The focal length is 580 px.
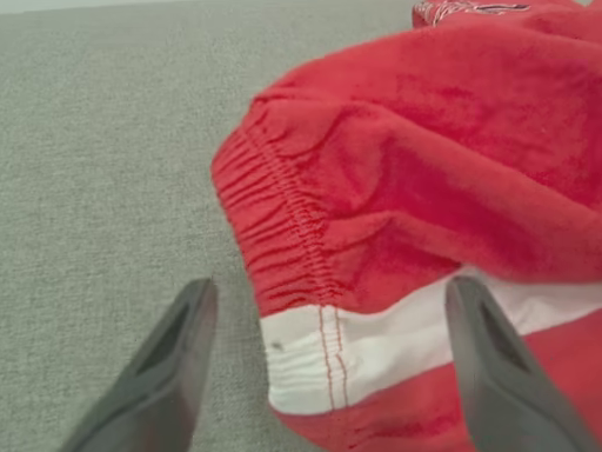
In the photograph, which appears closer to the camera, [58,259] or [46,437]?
[46,437]

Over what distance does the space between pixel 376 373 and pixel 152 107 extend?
19.8 cm

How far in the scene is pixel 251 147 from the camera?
0.476ft

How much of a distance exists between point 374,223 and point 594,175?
0.09 m

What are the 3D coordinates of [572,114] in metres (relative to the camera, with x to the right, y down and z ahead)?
(0.087, -0.035, 0.181)

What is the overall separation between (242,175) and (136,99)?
0.553ft

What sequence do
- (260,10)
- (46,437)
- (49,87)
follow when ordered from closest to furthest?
(46,437) < (49,87) < (260,10)

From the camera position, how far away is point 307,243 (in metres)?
0.14

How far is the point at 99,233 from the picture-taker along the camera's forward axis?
0.712ft

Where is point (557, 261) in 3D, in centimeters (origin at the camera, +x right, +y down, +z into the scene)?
(7.6, 1.1, 16.4)

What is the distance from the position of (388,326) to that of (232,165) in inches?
2.23

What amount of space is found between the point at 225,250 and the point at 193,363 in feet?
0.40

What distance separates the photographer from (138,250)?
210mm

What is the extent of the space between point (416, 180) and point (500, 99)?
4.7cm

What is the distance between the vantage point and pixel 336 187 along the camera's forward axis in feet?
0.47

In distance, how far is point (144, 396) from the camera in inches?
3.09

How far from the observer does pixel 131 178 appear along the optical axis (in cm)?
24.1

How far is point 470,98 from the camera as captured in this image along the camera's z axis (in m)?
0.17

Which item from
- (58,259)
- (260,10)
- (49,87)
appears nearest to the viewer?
(58,259)

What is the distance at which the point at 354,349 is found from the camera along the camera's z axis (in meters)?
0.13

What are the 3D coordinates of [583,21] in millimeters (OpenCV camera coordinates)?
(101, -73, 204)

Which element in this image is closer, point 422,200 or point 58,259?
point 422,200
